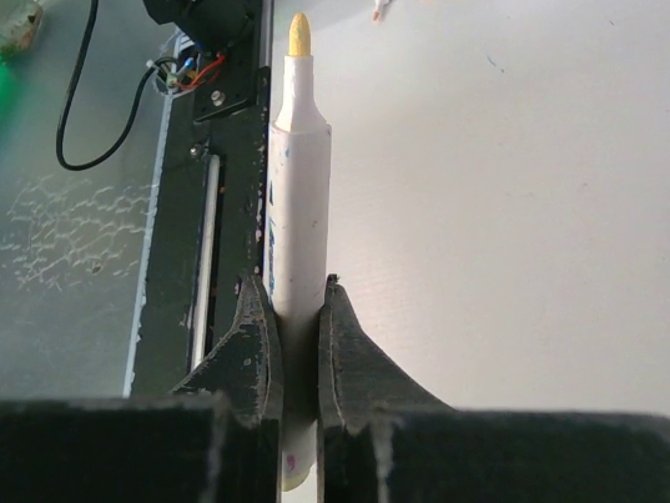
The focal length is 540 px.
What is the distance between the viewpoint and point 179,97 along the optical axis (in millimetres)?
540

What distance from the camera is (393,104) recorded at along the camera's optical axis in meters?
0.415

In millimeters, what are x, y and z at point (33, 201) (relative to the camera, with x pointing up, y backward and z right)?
(58, -605, -352)

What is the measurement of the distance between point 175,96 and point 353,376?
0.521 meters

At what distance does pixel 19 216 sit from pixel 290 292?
614mm

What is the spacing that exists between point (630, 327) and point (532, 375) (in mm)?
56

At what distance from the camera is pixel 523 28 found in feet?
1.264

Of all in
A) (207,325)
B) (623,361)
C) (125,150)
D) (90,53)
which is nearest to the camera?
(623,361)

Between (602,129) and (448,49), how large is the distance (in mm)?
134

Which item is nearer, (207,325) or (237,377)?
(237,377)

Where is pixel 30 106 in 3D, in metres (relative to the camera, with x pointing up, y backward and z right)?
(0.195, -0.696, -0.411)

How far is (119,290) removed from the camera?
0.479 meters

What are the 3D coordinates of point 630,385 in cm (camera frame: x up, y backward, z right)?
(-6.8, -28.1, 14.9)

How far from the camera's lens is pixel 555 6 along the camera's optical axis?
379 mm

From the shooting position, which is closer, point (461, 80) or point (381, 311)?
point (381, 311)

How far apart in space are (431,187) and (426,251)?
47mm

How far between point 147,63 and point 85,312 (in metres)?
0.289

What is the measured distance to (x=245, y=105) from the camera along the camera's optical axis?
48.8 centimetres

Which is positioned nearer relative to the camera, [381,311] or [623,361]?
[623,361]

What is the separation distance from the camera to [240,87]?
1.620 feet

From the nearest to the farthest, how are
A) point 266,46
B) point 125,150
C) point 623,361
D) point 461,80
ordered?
point 623,361
point 461,80
point 266,46
point 125,150

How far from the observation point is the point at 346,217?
0.397 metres

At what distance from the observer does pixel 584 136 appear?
0.337 meters
